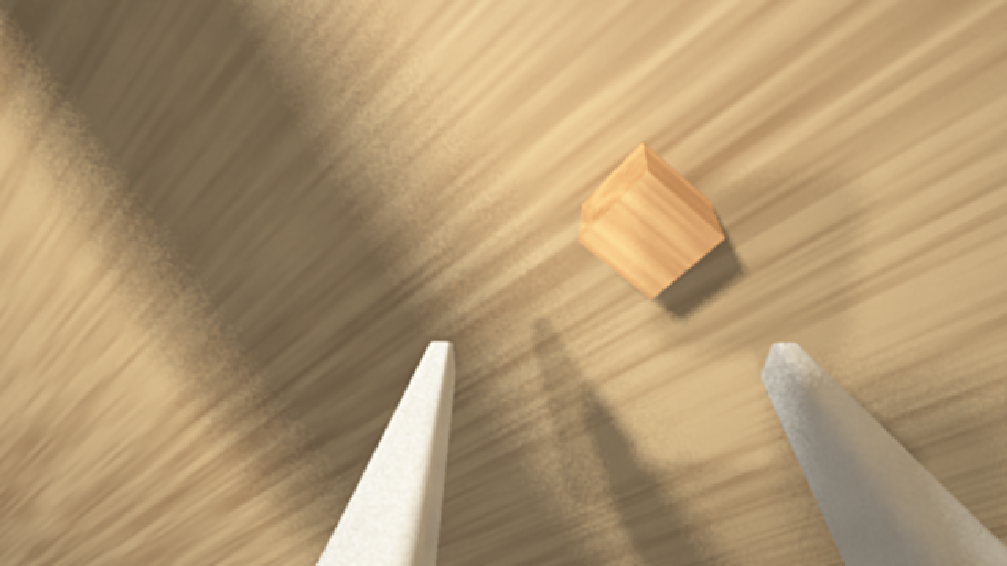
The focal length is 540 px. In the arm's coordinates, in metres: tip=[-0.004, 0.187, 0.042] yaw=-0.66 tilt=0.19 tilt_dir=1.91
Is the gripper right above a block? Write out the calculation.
Block: pixel (649, 222)
Going straight down, the gripper lands at: (609, 235)
Error right in the picture: about 0.008 m
Error up in the picture: about 0.015 m
Picture right, in the arm's axes = (cos(yaw), sin(yaw)) = (cos(-0.66), sin(-0.66)) = (0.790, -0.613)
Picture up, in the arm's axes = (-sin(yaw), cos(yaw)) = (0.613, 0.790)
Move = error right * picture right + error up * picture up = 0.008 * (0.790, -0.613) + 0.015 * (0.613, 0.790) = (0.016, 0.007) m
Goal = tip + move = (-0.004, 0.187) + (0.016, 0.007) = (0.012, 0.194) m
Length of the move = sqrt(0.016^2 + 0.007^2) = 0.017 m
Lined up (within 0.02 m)? 0.017 < 0.02, so yes
